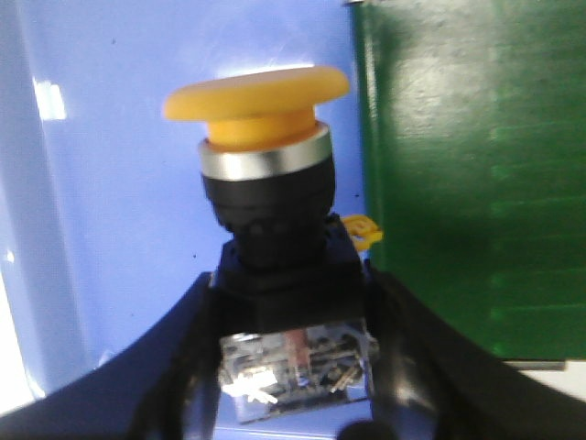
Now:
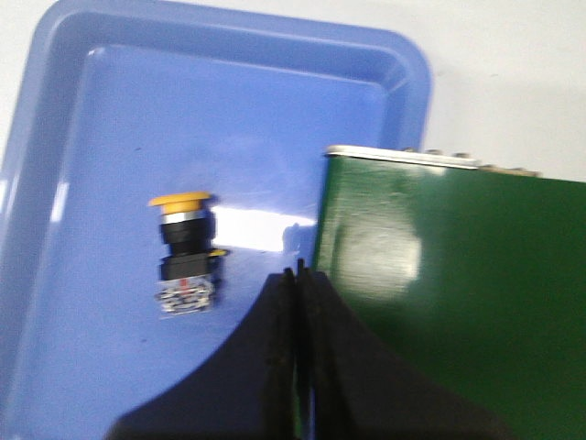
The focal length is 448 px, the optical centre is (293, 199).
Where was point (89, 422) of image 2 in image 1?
hidden
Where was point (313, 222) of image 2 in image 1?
hidden
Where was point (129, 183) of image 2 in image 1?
[116, 90]
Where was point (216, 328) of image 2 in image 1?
hidden
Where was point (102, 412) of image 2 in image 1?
hidden
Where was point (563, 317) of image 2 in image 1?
out of view
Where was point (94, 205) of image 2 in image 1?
[86, 125]
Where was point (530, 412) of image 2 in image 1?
out of view
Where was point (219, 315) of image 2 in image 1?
hidden
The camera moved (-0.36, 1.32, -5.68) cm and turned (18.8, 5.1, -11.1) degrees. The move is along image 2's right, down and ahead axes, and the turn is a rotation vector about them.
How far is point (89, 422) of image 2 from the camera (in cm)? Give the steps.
Same point in image 1: hidden, so can't triangulate
Depth ≈ 30.0 cm
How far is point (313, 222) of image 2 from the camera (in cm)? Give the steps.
Same point in image 1: hidden, so can't triangulate
Depth ≈ 30.2 cm
